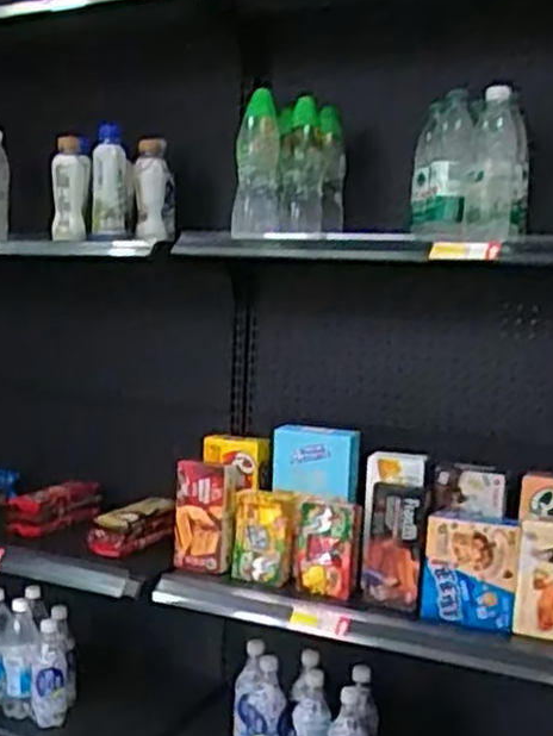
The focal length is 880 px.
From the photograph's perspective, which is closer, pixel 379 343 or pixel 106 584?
pixel 106 584

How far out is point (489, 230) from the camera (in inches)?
51.10

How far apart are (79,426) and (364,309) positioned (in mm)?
683

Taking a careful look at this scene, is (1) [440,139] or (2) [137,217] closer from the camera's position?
(1) [440,139]

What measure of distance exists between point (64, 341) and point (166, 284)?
308 mm

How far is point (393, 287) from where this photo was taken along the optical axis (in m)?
1.495

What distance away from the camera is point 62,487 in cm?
171.1

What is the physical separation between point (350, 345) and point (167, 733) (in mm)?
758

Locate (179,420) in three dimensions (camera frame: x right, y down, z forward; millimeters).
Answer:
(-192, 105, 1723)

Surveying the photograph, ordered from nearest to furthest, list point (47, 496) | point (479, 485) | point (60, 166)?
point (479, 485) → point (60, 166) → point (47, 496)

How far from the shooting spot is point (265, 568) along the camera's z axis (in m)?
1.414

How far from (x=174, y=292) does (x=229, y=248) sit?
16.1 cm

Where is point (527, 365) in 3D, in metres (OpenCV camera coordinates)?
(0.424, -0.003, 1.523)

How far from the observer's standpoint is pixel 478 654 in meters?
1.240

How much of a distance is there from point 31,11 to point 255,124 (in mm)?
382

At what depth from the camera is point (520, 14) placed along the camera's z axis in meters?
1.410

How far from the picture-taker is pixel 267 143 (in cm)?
141.9

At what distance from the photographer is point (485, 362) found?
154.0 centimetres

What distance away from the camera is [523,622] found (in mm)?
1250

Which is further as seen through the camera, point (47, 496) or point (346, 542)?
point (47, 496)

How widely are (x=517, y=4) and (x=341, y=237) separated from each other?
1.457 ft

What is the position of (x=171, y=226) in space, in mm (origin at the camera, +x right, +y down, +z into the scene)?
(-191, -254, 1598)

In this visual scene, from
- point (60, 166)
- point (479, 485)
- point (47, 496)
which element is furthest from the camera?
point (47, 496)
